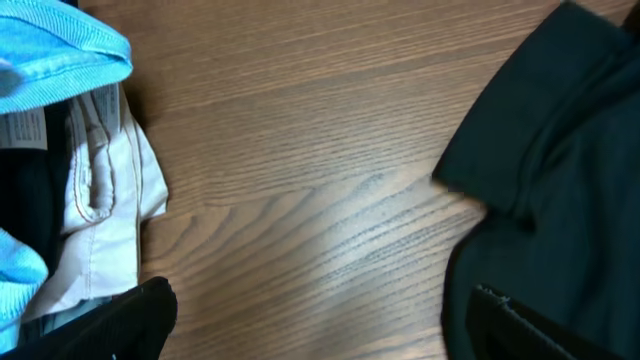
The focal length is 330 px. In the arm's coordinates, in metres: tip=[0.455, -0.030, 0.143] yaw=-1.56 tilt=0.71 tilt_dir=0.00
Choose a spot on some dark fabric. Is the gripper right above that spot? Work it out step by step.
Dark fabric: at (541, 158)
Spot straight below the gripper: (317, 278)
Gap right in the picture: about 0.178 m
Gap up in the picture: about 0.093 m
Picture right, in the arm's axes = (cos(yaw), sin(yaw)) = (cos(-1.56), sin(-1.56)) = (0.011, -1.000)
Picture up, in the arm's axes = (-sin(yaw), cos(yaw)) = (1.000, 0.011)
Move = gap right * picture right + gap up * picture up = 0.178 * (0.011, -1.000) + 0.093 * (1.000, 0.011) = (0.095, -0.177) m
Goal = tip + move = (0.455, -0.030) + (0.095, -0.177) = (0.550, -0.207) m
Distance to move = sqrt(0.095^2 + (-0.177)^2) = 0.201 m
Lined up (within 0.02 m)? 0.201 >= 0.02, so no
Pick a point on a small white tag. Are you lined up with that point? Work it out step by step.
Small white tag: at (23, 126)
Spot straight below the gripper: (317, 278)
Gap right in the picture: about -0.159 m
Gap up in the picture: about 0.080 m
Picture right, in the arm's axes = (cos(yaw), sin(yaw)) = (cos(-1.56), sin(-1.56)) = (0.011, -1.000)
Picture up, in the arm's axes = (-sin(yaw), cos(yaw)) = (1.000, 0.011)
Move = gap right * picture right + gap up * picture up = -0.159 * (0.011, -1.000) + 0.080 * (1.000, 0.011) = (0.078, 0.160) m
Goal = tip + move = (0.455, -0.030) + (0.078, 0.160) = (0.533, 0.130) m
Distance to move = sqrt(0.078^2 + 0.160^2) = 0.178 m
Lined up (within 0.02 m)? 0.178 >= 0.02, so no
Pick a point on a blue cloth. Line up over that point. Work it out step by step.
Blue cloth: at (65, 54)
Spot straight below the gripper: (317, 278)
Gap right in the picture: about -0.139 m
Gap up in the picture: about 0.120 m
Picture right, in the arm's axes = (cos(yaw), sin(yaw)) = (cos(-1.56), sin(-1.56)) = (0.011, -1.000)
Picture up, in the arm's axes = (-sin(yaw), cos(yaw)) = (1.000, 0.011)
Move = gap right * picture right + gap up * picture up = -0.139 * (0.011, -1.000) + 0.120 * (1.000, 0.011) = (0.118, 0.140) m
Goal = tip + move = (0.455, -0.030) + (0.118, 0.140) = (0.573, 0.110) m
Distance to move = sqrt(0.118^2 + 0.140^2) = 0.183 m
Lined up before the move (within 0.02 m)? 0.183 >= 0.02, so no
